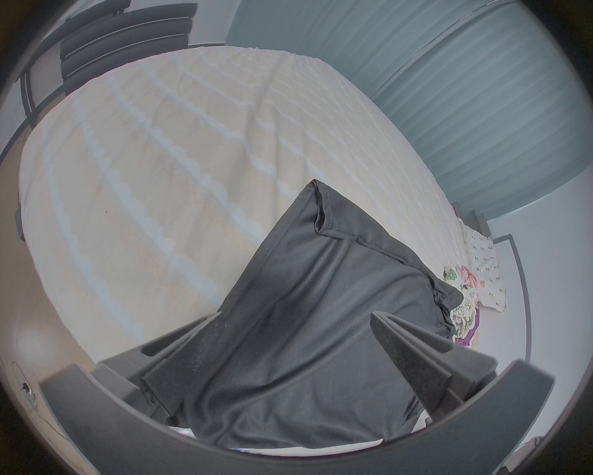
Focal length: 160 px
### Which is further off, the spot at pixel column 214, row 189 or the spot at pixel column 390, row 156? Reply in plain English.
The spot at pixel column 390, row 156 sits farther back.

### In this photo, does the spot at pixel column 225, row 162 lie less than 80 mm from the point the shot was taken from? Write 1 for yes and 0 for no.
0

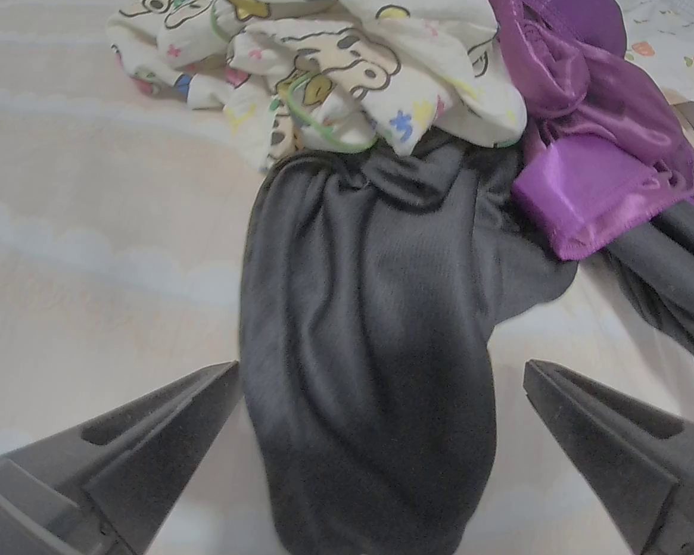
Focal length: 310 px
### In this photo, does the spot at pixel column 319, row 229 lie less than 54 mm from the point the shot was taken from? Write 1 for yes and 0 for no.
0

